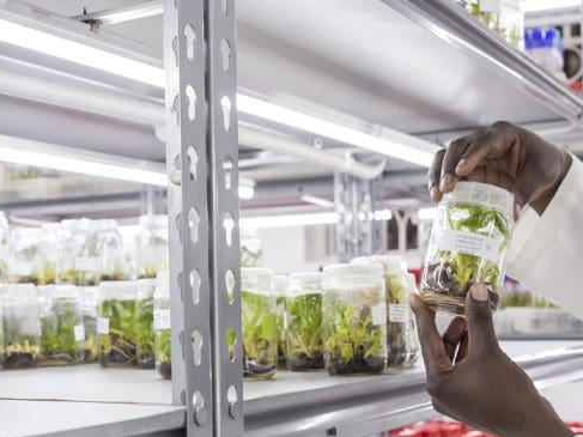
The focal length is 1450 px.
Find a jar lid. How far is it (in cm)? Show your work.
Position in the image: (481, 196)
Edges: (447, 193), (514, 201)
Size in pixels = √((514 - 447)² + (201 - 193)²) = 67 px
Actual size ≈ 6.1 cm
Depth = focal length · actual size / size in pixels = 1450 · 6.1 / 67 = 132.0 cm
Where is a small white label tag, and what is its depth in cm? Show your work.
Position in the image: (471, 244)
Edges: (441, 238), (498, 250)
Size in pixels = √((498 - 441)² + (250 - 238)²) = 58 px
Actual size ≈ 5.2 cm
Depth = focal length · actual size / size in pixels = 1450 · 5.2 / 58 = 130.0 cm
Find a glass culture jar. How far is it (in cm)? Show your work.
Position in the image: (467, 246)
Edges: (443, 310), (489, 184)
Size in pixels = √((489 - 443)² + (310 - 184)²) = 134 px
Actual size ≈ 12.0 cm
Depth = focal length · actual size / size in pixels = 1450 · 12.0 / 134 = 129.9 cm
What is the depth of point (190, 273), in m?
1.157
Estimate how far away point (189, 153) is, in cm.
116.6
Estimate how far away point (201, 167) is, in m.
1.174
